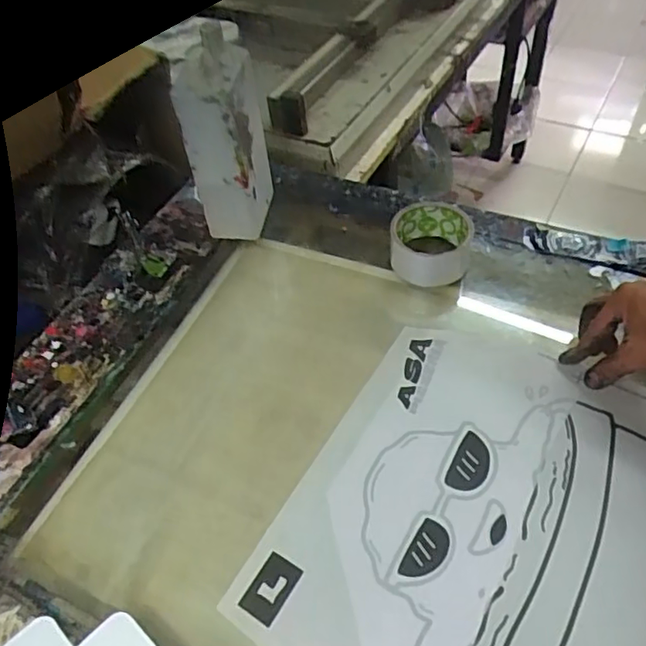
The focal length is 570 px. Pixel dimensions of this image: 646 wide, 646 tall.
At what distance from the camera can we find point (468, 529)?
453 mm

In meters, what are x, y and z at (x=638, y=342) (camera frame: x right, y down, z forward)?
(0.256, 0.016, 0.459)

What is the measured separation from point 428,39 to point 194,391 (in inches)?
28.69

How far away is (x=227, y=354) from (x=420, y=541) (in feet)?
0.93

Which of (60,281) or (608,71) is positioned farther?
(608,71)

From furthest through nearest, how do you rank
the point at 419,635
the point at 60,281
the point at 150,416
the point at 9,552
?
the point at 60,281
the point at 150,416
the point at 9,552
the point at 419,635

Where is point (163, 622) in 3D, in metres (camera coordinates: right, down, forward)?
(-0.129, 0.241, 0.456)

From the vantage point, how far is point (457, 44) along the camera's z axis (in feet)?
3.31

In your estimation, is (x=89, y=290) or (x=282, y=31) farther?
(x=282, y=31)

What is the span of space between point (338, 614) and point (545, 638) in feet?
0.49

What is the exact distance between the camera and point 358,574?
1.435 feet

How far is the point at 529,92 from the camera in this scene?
5.546ft

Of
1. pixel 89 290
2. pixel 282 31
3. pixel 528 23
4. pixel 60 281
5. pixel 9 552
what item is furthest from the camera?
pixel 528 23

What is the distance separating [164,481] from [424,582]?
0.817 feet

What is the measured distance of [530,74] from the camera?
1.61m

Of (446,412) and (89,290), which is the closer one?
(446,412)

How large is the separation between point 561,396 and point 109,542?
423 mm

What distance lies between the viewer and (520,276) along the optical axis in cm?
61.8

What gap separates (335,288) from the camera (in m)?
0.67

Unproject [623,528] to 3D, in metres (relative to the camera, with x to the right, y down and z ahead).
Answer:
(0.238, 0.163, 0.448)

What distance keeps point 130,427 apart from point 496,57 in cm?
169.1

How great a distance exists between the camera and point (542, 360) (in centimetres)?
54.4

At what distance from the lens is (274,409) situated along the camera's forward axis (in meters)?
0.58
